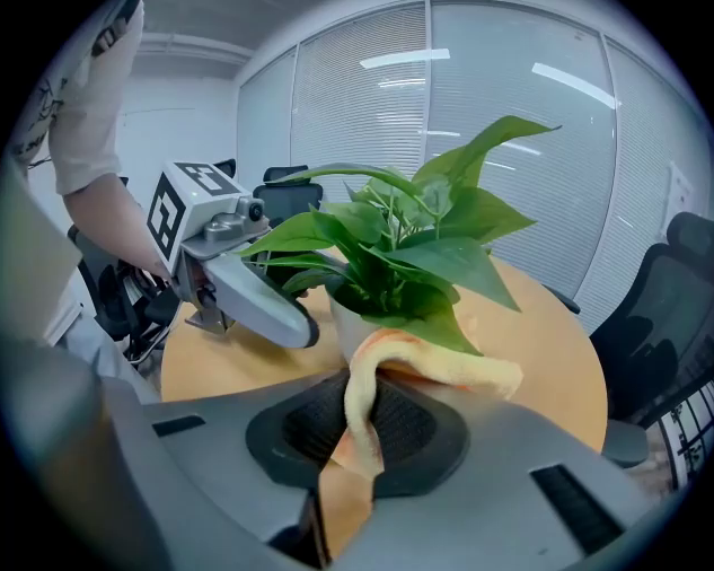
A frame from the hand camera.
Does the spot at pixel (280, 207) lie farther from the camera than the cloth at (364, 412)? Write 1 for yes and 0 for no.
1
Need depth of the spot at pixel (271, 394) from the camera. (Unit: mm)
About 68 millimetres
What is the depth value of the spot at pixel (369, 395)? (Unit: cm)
About 8.9 centimetres
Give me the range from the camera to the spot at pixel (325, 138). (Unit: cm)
About 99.6 centimetres
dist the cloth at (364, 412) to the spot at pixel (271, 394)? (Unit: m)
About 0.055 metres
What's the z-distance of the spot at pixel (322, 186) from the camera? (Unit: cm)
About 117.5 centimetres
